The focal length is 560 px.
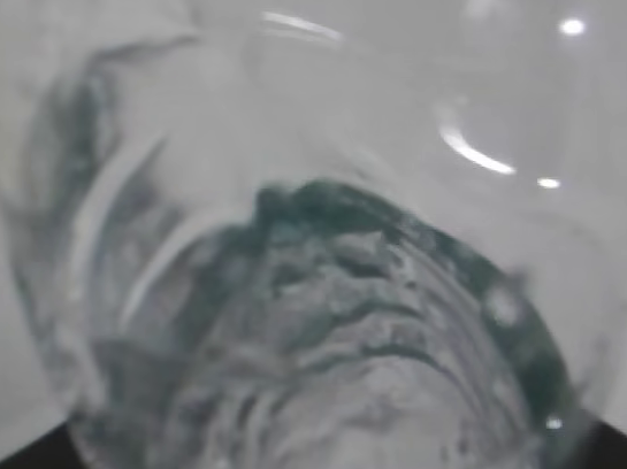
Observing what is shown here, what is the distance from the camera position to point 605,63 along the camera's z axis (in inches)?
14.36

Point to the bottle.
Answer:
(304, 267)

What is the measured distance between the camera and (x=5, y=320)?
254 mm

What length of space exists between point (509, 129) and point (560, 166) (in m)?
0.040

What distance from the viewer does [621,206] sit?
355 mm

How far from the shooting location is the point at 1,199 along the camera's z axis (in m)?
0.285

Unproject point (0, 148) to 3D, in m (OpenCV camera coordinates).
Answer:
(-0.161, -0.044, 0.297)

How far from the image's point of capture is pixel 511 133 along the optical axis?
34.7 cm

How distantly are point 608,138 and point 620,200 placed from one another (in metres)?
0.041

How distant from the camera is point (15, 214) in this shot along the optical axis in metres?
0.284

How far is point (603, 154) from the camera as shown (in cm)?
35.7

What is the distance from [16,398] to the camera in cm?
24.0

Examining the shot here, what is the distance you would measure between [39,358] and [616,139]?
1.150ft

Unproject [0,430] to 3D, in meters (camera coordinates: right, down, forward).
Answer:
(-0.123, 0.077, 0.229)
